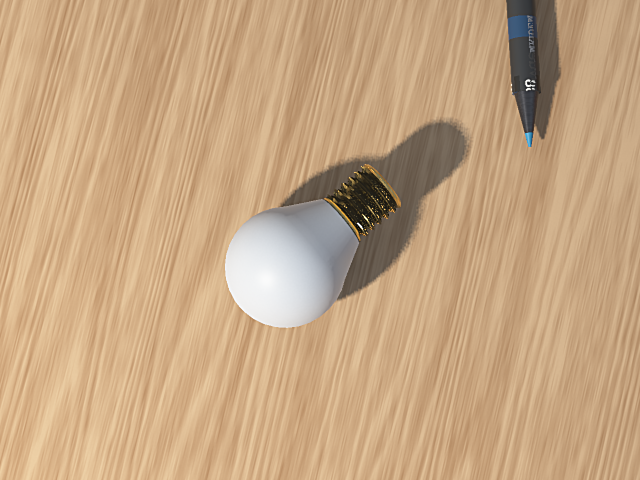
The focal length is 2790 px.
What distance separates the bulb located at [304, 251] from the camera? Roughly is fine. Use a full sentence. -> The z-distance from the camera to the bulb located at [304, 251] is 4ft.
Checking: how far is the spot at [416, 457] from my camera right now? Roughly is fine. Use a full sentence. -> The range from the camera to the spot at [416, 457] is 4ft.
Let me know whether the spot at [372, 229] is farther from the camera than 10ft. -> No
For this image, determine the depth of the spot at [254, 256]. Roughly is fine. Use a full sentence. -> From where the picture was taken, the spot at [254, 256] is about 4ft away.
